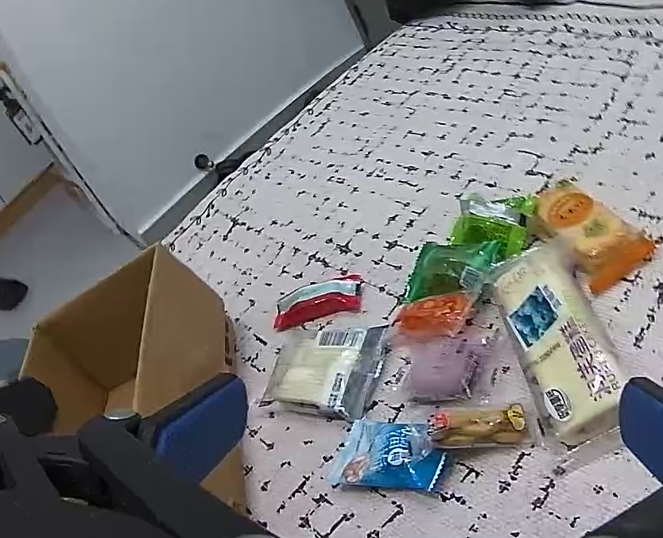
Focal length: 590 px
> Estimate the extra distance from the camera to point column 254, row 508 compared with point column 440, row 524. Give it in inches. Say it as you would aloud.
Three inches
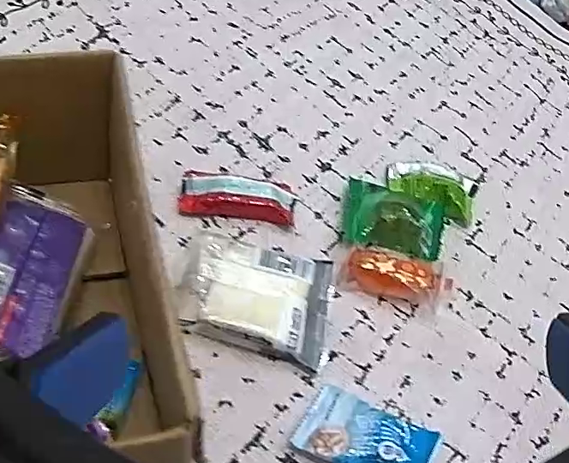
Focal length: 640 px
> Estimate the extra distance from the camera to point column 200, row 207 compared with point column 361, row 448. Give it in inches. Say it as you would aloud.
Four inches
